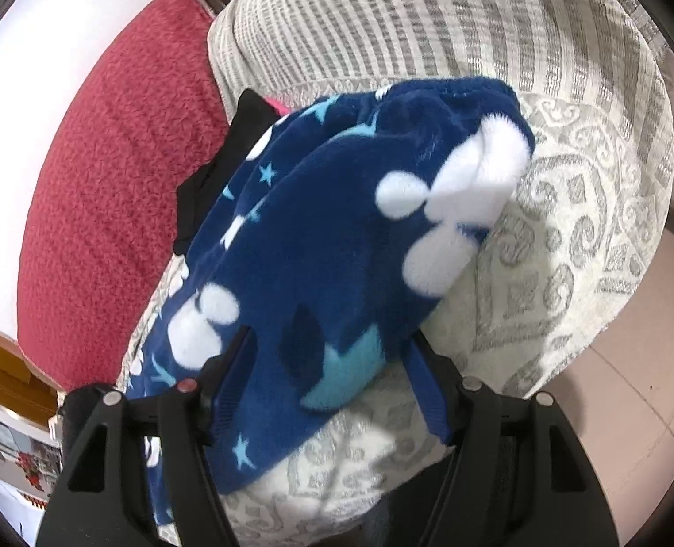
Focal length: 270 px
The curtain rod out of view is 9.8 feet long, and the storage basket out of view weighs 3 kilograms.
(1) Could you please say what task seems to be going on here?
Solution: Handling soft fabric items
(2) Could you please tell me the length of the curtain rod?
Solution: The curtain rod is 9.8 feet long.
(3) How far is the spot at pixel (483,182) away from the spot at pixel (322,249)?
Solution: 0.092 m
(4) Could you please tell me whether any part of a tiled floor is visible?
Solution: Yes, part of a tiled floor is visible.
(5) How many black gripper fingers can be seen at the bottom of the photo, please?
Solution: There are two black gripper fingers.
